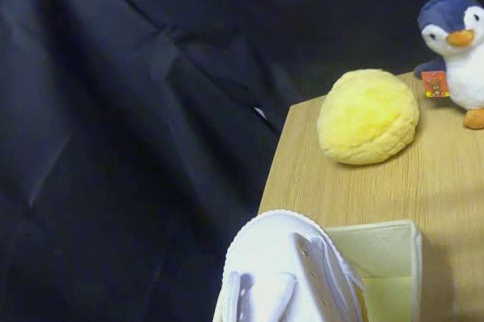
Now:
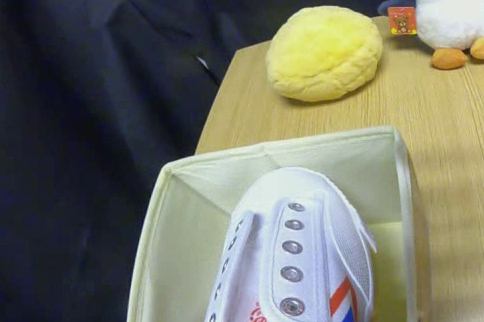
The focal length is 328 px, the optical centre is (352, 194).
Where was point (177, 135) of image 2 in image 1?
[242, 180]
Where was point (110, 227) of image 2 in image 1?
[180, 262]
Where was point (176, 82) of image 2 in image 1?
[238, 132]
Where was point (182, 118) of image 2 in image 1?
[247, 164]
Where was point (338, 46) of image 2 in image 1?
[377, 119]
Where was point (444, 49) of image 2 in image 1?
[475, 110]
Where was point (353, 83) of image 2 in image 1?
[394, 149]
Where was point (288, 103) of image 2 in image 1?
[339, 165]
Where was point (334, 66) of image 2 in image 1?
[375, 136]
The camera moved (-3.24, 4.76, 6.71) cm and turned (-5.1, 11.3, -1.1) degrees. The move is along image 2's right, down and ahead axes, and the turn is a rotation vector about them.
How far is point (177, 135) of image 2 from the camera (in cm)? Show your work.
In image 1: (242, 180)
Lens distortion: too large to triangulate
Depth by eye ≈ 86.8 cm
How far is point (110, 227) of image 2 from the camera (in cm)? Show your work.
In image 1: (180, 262)
Lens distortion: too large to triangulate
Depth by eye ≈ 68.2 cm
